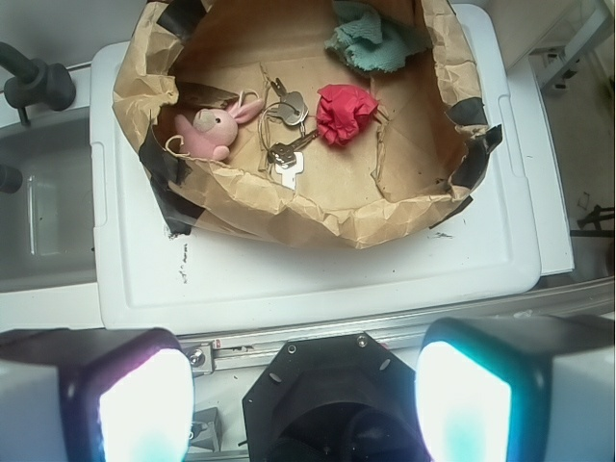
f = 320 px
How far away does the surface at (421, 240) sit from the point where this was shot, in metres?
~0.304 metres.

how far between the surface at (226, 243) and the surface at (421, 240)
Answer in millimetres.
~187 millimetres.

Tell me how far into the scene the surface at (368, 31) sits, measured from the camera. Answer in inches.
~10.7 inches.

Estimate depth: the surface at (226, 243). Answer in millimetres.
~305 millimetres.

